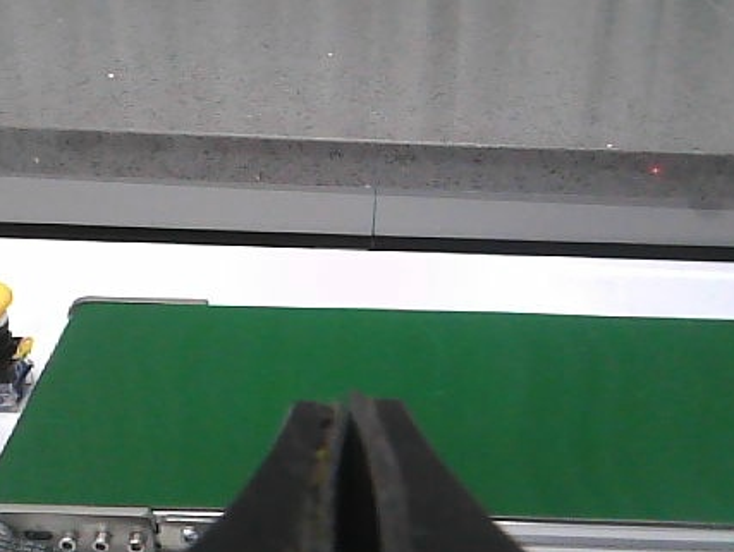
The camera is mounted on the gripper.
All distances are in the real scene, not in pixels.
I'm wondering how far pixel column 342, row 296 is from pixel column 380, row 174.
Answer:
approximately 9.8 cm
What is the distance between the camera and pixel column 353, row 279?
Answer:
approximately 63.5 cm
Does pixel column 171, row 260 sit beyond the 100 cm mark from the camera?
Answer:
no
